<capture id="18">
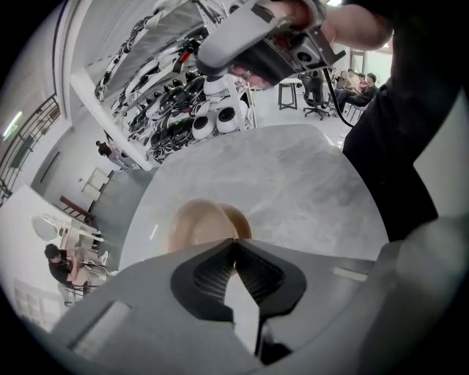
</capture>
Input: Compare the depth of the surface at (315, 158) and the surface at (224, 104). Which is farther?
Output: I think the surface at (224, 104).
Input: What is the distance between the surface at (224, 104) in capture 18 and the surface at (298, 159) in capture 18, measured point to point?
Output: Roughly 799 millimetres in a straight line.
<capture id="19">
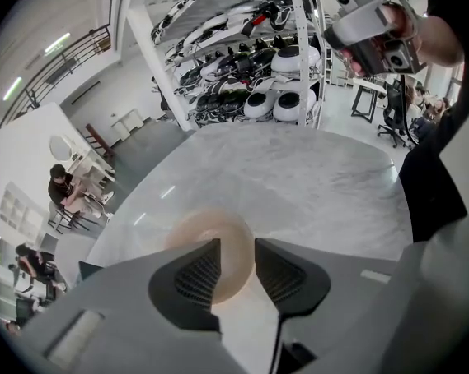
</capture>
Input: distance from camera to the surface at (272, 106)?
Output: I'd say 981 millimetres.
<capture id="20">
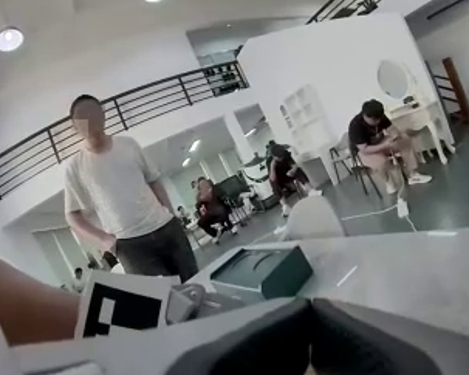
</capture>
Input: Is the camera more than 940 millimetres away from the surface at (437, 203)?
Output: Yes
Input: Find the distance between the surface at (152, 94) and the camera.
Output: Roughly 5082 millimetres from the viewpoint.
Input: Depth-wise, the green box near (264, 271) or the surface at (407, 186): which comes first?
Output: The green box near (264, 271).
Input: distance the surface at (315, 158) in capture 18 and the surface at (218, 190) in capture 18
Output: That's roughly 261 millimetres.
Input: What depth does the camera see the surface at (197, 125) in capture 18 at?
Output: Close to 1114 millimetres.
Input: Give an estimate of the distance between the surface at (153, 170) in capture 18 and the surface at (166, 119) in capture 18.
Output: It's about 1583 millimetres.
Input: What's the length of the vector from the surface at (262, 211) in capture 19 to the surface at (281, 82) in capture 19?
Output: 856 millimetres
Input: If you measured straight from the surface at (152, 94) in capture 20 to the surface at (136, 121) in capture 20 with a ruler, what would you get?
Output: My estimate is 683 millimetres.
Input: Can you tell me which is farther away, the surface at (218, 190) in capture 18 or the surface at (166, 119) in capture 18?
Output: The surface at (166, 119) in capture 18, I'd say.
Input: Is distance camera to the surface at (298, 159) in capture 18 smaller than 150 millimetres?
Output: No
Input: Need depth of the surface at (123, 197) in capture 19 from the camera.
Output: I'd say 1618 millimetres.
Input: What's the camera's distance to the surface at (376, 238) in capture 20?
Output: It's roughly 487 millimetres from the lens.
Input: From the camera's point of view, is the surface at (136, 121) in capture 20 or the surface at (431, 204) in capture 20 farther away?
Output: It's the surface at (136, 121) in capture 20.
